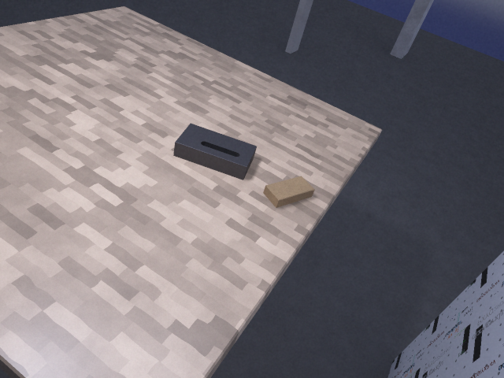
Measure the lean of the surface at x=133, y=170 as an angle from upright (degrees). 90°
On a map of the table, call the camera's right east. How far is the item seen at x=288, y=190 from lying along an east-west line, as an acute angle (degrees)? 33°
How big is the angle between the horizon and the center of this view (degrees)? 39°
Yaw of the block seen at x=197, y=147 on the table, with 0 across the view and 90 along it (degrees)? 15°
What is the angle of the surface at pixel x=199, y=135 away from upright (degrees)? 90°
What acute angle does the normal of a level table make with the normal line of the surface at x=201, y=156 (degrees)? 89°
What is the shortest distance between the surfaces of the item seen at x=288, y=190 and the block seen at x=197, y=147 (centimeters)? 3.6 cm
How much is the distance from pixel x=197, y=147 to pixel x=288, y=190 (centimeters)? 14.4 cm
